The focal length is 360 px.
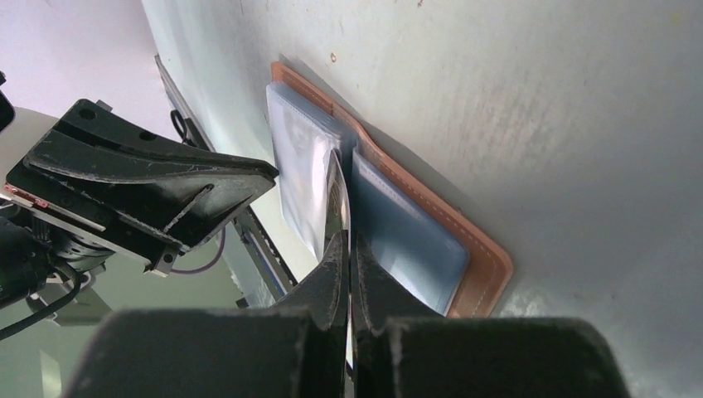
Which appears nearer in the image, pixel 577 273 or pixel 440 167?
pixel 577 273

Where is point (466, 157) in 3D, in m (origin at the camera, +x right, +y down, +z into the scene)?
(0.033, -0.012, 0.105)

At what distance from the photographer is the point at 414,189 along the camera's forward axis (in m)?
0.125

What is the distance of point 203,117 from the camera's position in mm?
467

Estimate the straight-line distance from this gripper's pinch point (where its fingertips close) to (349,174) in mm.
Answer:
27

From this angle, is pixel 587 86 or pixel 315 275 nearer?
pixel 587 86

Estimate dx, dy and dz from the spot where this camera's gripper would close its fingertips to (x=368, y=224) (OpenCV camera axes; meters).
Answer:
(0.007, -0.006, 0.000)

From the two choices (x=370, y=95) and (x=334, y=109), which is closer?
(x=370, y=95)

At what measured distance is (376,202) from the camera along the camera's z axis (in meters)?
0.140

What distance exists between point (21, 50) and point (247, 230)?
488mm

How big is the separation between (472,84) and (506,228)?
0.041 meters

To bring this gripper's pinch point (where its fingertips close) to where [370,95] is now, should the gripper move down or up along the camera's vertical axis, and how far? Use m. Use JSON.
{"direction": "up", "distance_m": 0.056}

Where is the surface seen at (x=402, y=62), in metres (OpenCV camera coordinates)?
(0.015, -0.043, 0.113)

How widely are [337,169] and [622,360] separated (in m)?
0.110

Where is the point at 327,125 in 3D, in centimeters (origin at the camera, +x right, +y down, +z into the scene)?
(-1.2, -3.1, 15.3)

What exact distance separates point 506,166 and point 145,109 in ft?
2.676

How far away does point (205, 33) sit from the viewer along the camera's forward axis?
1.007 feet

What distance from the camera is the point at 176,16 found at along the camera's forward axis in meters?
0.387

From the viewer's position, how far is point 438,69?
0.335ft

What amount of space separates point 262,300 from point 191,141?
287 mm

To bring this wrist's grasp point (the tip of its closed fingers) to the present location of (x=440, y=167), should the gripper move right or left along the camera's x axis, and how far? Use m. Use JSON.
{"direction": "right", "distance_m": 0.029}

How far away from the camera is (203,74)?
0.371 meters

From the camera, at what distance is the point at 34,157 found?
0.187 metres

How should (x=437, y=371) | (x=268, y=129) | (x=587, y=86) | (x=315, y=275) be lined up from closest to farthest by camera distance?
(x=437, y=371) < (x=587, y=86) < (x=315, y=275) < (x=268, y=129)

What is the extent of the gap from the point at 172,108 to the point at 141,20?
169 millimetres

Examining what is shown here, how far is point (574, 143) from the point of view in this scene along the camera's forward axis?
0.252ft

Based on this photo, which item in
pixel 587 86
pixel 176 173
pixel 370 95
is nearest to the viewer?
pixel 587 86
